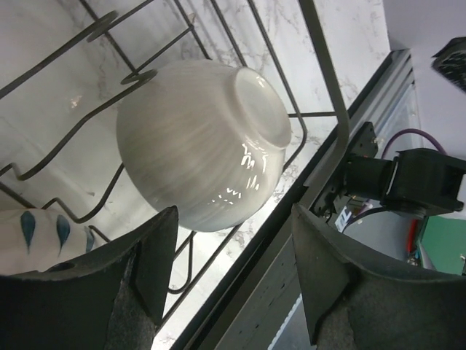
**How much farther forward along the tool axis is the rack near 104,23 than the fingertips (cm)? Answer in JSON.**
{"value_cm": 13.1}

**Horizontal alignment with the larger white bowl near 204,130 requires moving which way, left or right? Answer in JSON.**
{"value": "left"}

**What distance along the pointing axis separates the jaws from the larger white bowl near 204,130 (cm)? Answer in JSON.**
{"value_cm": 2.9}

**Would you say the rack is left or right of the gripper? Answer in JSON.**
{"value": "left"}

